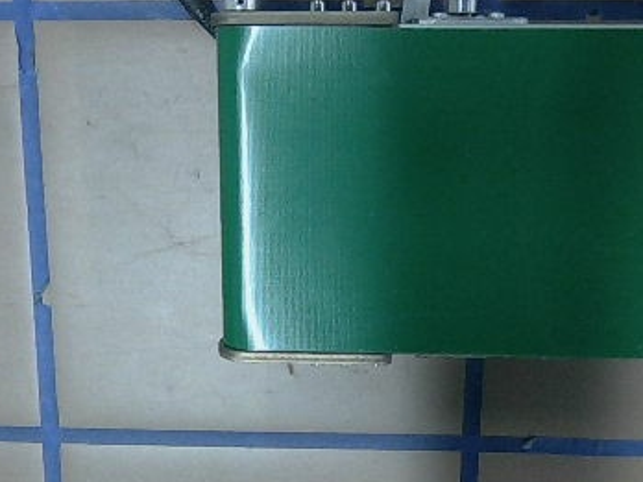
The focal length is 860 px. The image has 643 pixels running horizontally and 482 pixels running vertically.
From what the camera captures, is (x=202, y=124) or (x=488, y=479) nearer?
(x=202, y=124)

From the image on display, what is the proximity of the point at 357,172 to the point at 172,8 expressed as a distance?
139 millimetres

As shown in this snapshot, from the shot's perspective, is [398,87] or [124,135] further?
[124,135]

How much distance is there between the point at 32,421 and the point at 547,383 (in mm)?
293

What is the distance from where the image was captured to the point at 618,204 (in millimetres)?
378

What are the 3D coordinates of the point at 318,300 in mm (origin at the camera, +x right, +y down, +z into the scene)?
(-1, 27, 392)

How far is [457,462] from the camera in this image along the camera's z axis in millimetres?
490

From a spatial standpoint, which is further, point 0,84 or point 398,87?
point 0,84

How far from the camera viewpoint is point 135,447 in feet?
1.625

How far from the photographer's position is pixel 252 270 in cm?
39.1

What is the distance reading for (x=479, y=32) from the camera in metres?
0.364

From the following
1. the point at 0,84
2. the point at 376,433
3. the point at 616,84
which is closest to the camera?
the point at 616,84

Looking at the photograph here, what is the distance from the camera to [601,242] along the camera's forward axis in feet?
1.254

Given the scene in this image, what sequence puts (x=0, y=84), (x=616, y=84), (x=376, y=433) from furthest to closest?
(x=376, y=433), (x=0, y=84), (x=616, y=84)

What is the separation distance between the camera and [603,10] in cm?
42.7

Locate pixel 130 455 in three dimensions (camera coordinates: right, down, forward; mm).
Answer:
(-110, 123, 496)

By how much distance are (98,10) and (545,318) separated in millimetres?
269

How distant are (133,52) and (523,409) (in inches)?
11.29

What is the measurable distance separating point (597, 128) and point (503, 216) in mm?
55

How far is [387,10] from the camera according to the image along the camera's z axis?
368 mm

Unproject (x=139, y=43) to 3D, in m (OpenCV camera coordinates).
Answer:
(-0.094, -0.102, 0.439)

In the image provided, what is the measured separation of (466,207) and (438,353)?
0.226ft

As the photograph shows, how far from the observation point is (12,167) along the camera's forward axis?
18.02 inches
